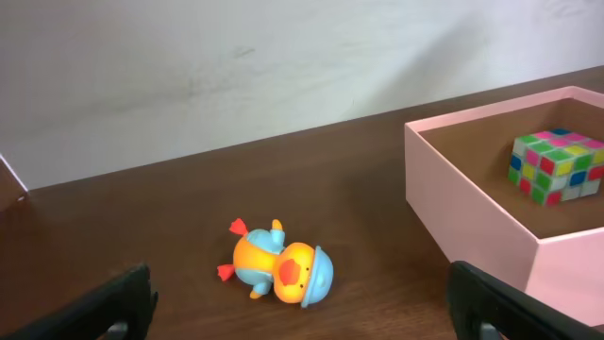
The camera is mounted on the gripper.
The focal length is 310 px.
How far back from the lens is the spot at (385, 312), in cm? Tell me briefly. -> About 25.7 centimeters from the camera.
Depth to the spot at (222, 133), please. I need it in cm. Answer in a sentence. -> That's 61.5 centimeters.
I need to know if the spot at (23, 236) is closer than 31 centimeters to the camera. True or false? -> false
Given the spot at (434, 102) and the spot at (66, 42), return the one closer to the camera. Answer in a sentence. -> It's the spot at (66, 42).
